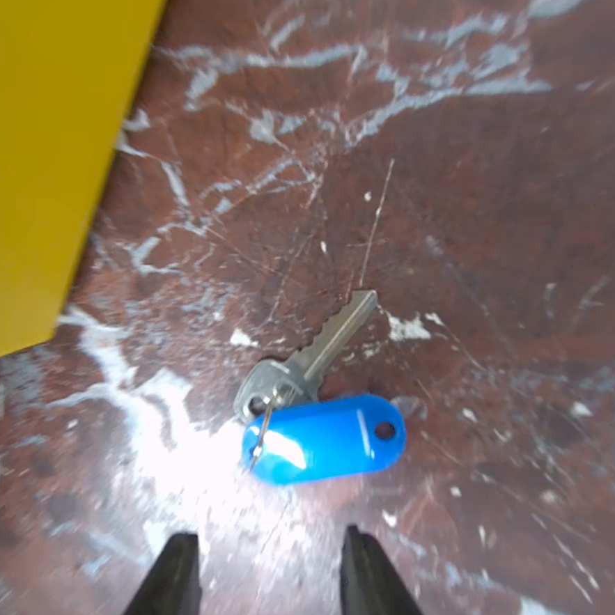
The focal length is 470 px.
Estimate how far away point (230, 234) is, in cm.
14.4
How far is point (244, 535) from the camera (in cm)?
14.9
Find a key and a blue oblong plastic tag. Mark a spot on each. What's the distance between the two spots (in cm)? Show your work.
Key: pixel (281, 384), depth ≈ 14.4 cm
Blue oblong plastic tag: pixel (327, 440), depth ≈ 13.5 cm
Offset across the image ≈ 1.9 cm
Depth offset = 14.4 − 13.5 = 0.9 cm
Distance = √(offset across the image² + depth offset²) = √(1.9² + 0.9²) = 2.1 cm
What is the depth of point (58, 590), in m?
0.160
